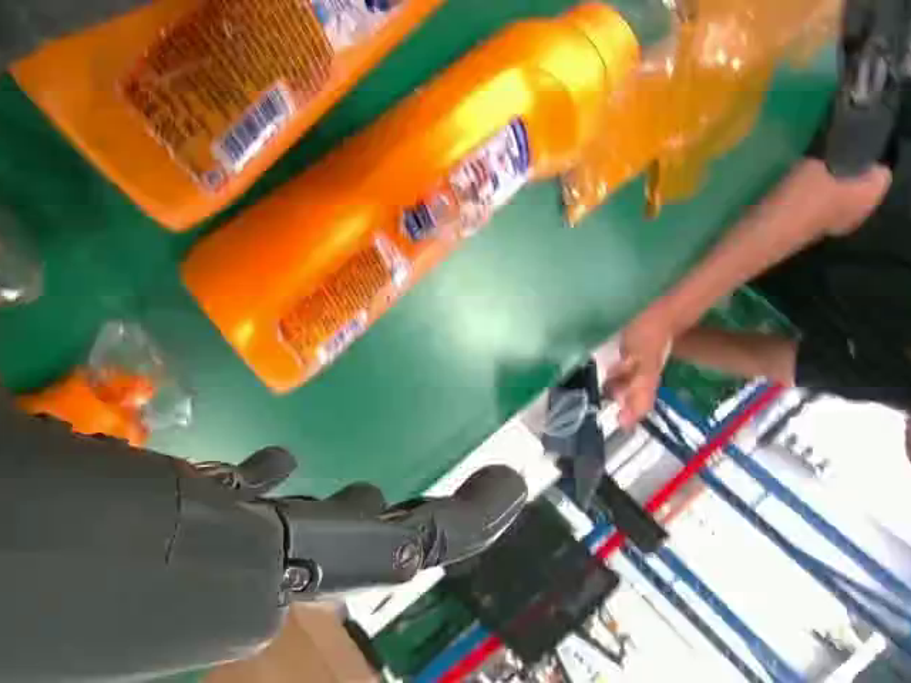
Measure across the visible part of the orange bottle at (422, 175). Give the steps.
Physical span ≈ 7.2 cm
Edges: (380, 120), (467, 235)
Span in pixels = √((467 − 380)² + (235 − 120)²) = 144 px
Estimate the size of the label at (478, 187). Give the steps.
Physical span ≈ 7.3 cm
Edges: (419, 240), (528, 144)
Span in pixels = √((528 − 419)² + (240 − 144)²) = 145 px
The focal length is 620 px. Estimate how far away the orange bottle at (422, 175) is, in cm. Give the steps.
Depth = focal length × physical span / span in pixels = 620 × 7.2 / 144 = 31.0 cm
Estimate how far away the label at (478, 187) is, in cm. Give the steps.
Depth = focal length × physical span / span in pixels = 620 × 7.3 / 145 = 31.2 cm
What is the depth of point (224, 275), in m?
0.286
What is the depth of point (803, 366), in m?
1.055
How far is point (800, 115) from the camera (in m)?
0.644
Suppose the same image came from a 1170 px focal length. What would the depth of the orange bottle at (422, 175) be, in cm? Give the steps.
Depth = focal length × physical span / span in pixels = 1170 × 7.2 / 144 = 58.5 cm
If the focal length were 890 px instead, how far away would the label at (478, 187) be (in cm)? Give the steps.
Depth = focal length × physical span / span in pixels = 890 × 7.3 / 145 = 44.8 cm
